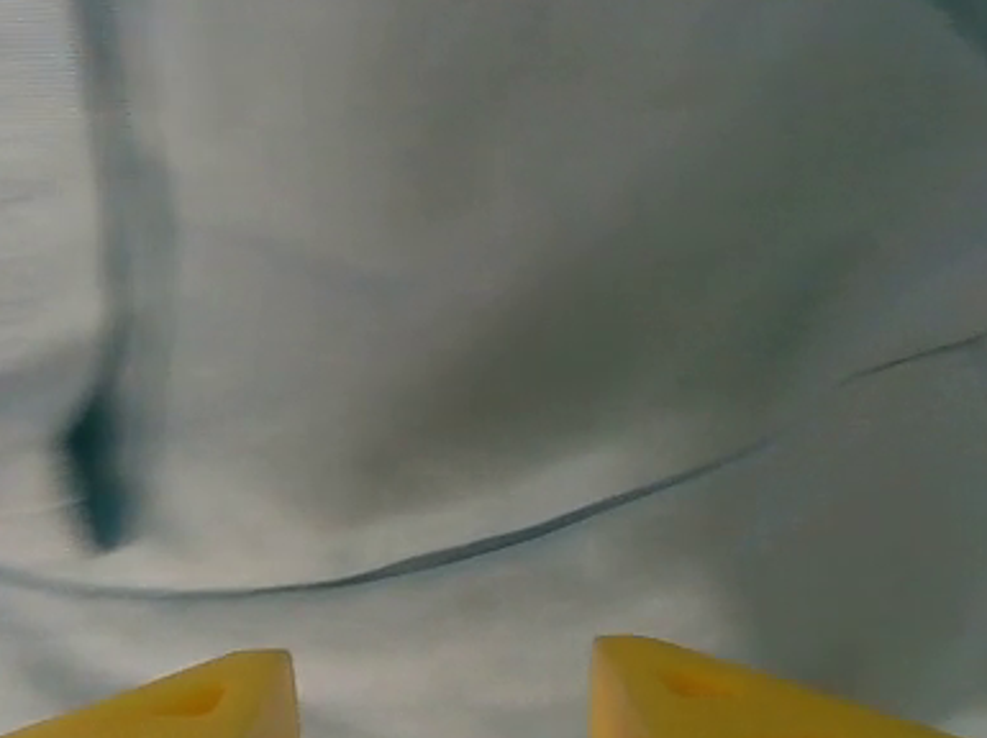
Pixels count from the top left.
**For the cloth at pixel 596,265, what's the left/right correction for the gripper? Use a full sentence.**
Compared with the fingertips, the cloth at pixel 596,265 sits off to the side by 0.7 inches right.

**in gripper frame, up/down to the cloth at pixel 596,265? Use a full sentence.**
Aligning the fingers with the cloth at pixel 596,265, as seen in the wrist camera, takes a vertical move of 1.1 inches up.

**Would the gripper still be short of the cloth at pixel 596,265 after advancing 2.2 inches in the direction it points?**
no

